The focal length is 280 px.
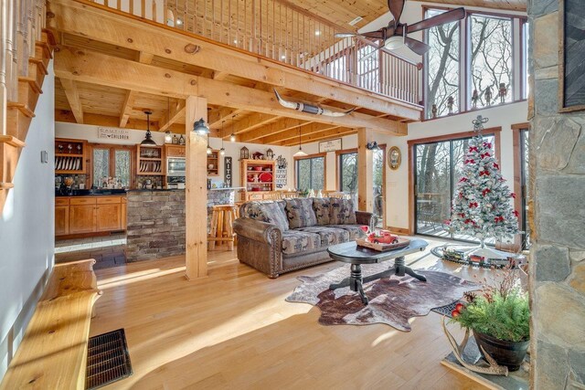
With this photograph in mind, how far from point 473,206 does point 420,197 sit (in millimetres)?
2053

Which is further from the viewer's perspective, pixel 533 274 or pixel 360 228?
pixel 360 228

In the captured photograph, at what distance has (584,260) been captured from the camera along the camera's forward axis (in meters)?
1.23

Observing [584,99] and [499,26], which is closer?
[584,99]

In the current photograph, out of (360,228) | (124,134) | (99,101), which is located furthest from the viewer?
(124,134)

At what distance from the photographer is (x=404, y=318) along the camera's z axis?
2.50m

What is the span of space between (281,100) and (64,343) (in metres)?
3.57

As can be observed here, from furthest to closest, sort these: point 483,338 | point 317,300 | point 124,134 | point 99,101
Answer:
point 124,134
point 99,101
point 317,300
point 483,338

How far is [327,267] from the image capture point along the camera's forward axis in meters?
4.08

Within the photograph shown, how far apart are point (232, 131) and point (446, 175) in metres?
5.11

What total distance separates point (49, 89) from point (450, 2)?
619 centimetres

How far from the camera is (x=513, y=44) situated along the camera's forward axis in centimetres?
490

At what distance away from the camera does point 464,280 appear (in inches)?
136

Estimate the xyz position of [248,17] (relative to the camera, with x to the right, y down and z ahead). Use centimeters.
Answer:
(-100, -401, 632)

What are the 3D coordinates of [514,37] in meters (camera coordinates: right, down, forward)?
(3.86, -2.74, 4.88)

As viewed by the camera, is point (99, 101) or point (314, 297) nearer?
point (314, 297)

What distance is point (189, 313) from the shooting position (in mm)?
2625

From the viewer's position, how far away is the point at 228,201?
5625 millimetres

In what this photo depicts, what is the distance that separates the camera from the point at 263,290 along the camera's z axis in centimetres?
316

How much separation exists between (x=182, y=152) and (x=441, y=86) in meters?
6.46

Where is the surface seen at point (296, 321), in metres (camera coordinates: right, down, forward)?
(0.04, 1.12, 2.48)

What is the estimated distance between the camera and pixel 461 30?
5.61 meters

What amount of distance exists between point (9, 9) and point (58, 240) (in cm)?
624
